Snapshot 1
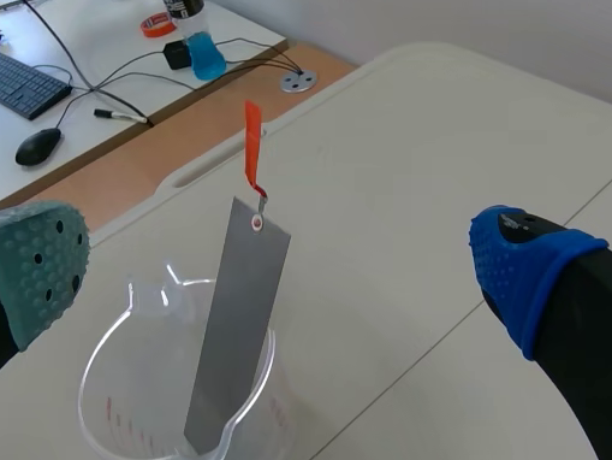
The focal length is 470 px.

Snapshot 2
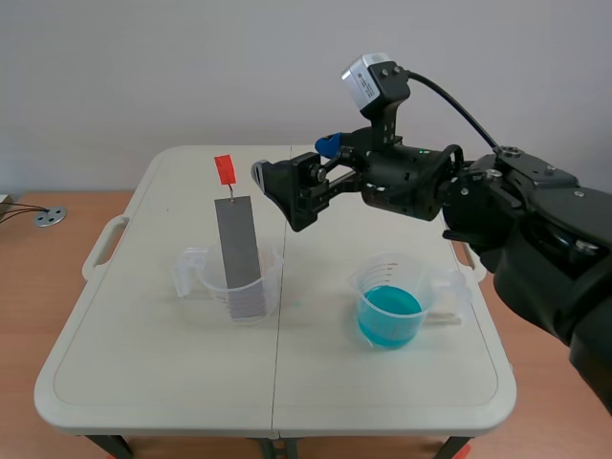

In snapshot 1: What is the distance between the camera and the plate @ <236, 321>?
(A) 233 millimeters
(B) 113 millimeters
A
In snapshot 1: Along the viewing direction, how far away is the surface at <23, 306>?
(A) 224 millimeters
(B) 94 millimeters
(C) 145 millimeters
B
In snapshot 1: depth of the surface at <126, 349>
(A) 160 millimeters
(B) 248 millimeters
B
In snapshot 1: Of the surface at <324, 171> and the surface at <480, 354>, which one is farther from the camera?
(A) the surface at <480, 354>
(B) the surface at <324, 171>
B
